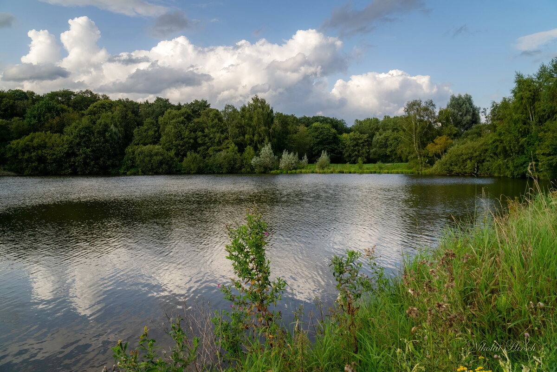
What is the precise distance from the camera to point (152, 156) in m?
66.4

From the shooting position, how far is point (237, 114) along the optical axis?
7712 centimetres

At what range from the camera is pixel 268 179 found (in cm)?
4697

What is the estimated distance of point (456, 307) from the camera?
4156mm

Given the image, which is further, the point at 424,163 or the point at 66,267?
the point at 424,163

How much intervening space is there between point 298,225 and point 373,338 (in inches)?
420

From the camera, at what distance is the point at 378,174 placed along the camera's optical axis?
55.1 m

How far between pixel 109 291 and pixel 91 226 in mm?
8925

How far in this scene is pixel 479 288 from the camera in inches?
184

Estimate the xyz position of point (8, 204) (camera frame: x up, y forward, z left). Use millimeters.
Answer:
(-1269, 22109, 18677)

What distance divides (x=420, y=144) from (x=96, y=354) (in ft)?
206

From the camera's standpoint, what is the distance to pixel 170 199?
80.8ft

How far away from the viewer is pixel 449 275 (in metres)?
3.16

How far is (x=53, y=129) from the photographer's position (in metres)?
69.4

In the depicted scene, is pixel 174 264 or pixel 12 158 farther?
pixel 12 158

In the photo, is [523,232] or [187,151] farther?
[187,151]

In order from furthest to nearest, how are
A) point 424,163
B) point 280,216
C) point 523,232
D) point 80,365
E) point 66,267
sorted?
point 424,163, point 280,216, point 66,267, point 523,232, point 80,365

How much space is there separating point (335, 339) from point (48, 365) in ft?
14.7

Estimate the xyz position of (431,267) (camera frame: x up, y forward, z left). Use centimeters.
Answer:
(-133, 520, -249)

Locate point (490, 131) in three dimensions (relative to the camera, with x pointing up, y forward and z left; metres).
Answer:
(8.58, 50.69, -33.61)

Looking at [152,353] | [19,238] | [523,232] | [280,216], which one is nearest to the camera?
[152,353]

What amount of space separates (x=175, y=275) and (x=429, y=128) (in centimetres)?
6138

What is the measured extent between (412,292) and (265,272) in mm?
2730
